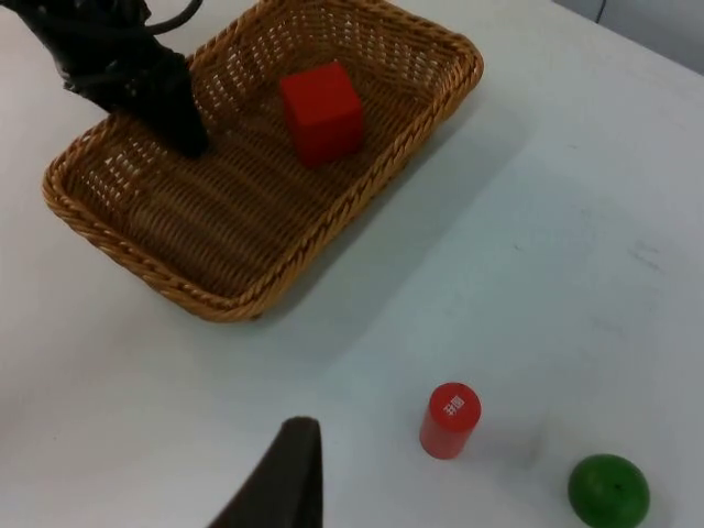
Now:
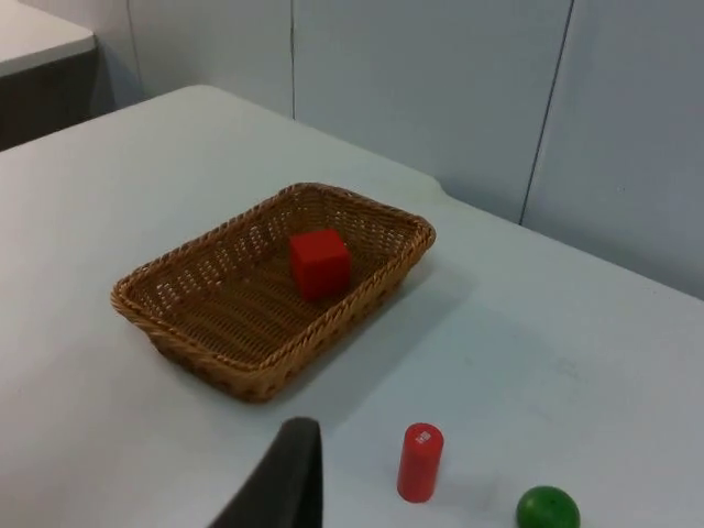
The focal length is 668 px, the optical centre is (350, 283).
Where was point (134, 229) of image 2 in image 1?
hidden
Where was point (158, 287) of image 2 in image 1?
[108, 162]
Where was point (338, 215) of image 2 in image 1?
[348, 26]
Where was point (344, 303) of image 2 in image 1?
[353, 192]
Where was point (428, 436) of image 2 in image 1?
[461, 402]
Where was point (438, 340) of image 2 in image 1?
[479, 218]
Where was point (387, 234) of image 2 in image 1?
[415, 59]
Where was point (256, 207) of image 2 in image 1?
[234, 25]
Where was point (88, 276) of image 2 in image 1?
[28, 129]
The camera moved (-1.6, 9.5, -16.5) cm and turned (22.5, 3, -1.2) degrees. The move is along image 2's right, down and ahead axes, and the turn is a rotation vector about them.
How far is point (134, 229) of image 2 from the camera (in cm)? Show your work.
Same point in image 1: hidden, so can't triangulate
Depth ≈ 78.7 cm
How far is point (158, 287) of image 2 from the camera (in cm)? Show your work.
Same point in image 1: (108, 162)
Lens distortion: small
With the camera's turn undone = (108, 162) rotated by (-22.5, -3, 1.2) degrees = (66, 422)
Parallax in y = 422 − 287 = 135 px
Pixels from centre = 422 − 283 = 139 px
Depth = (focal length × move down − pixels from centre × move ahead) / parallax = (668 × 9.5 − 139 × (-16.5)) / 135 = (6346 − (-2293.5)) / 135 = 8639.5 / 135 = 64.0 cm
